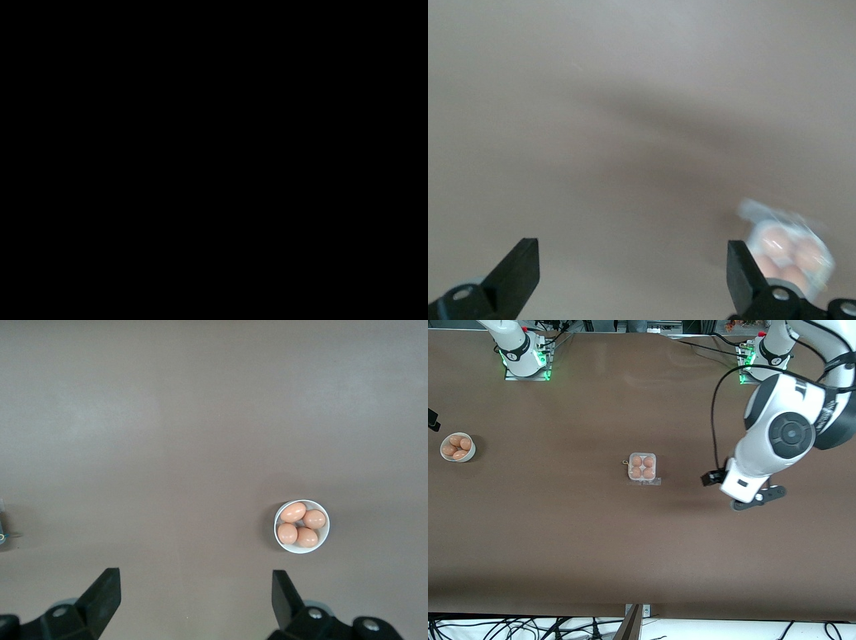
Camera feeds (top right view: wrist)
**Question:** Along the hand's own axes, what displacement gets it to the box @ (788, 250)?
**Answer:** 19.4 centimeters to the right, 13.3 centimeters down, 26.3 centimeters forward.

